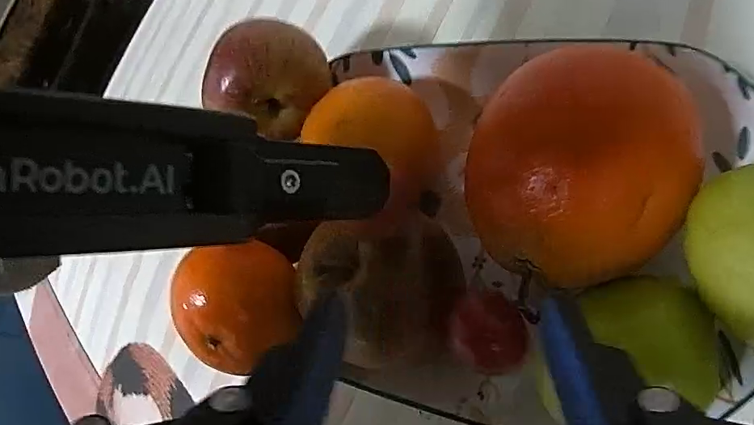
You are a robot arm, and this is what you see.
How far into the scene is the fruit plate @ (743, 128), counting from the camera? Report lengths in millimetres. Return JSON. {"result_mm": 163}
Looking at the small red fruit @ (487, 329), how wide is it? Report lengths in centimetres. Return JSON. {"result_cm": 2.9}
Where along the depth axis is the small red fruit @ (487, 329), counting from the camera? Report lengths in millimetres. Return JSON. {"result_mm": 171}
